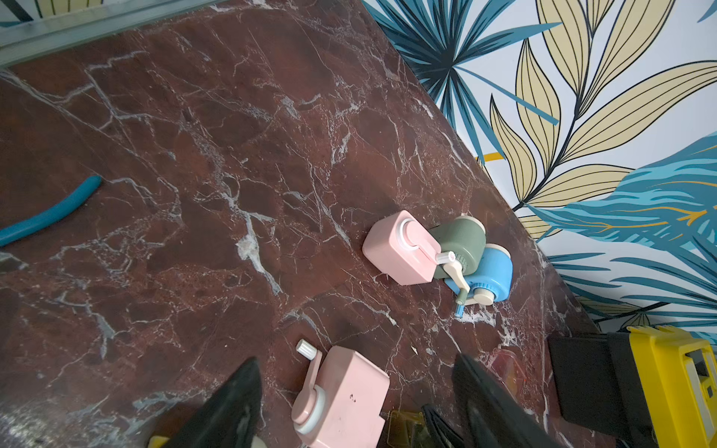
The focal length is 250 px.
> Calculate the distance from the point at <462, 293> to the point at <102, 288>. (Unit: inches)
14.5 in
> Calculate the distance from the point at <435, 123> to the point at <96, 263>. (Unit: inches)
20.6 in
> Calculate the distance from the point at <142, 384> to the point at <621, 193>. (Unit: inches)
30.5 in
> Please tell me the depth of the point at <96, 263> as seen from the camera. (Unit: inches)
7.8 in
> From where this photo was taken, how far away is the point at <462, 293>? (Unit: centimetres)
33.5 cm
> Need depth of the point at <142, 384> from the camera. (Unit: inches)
7.7 in
